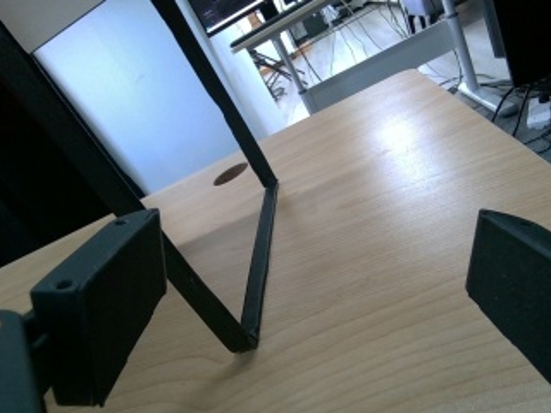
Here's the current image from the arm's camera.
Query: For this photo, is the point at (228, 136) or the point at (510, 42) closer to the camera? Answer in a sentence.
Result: The nearer one is the point at (510, 42).
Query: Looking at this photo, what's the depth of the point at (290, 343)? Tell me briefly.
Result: 183 millimetres or so.
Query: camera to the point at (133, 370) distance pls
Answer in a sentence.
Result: The camera is 225 millimetres from the point at (133, 370).
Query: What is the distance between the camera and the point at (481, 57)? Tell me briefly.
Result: About 2046 millimetres.
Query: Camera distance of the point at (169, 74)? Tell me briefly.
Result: 1746 millimetres from the camera.
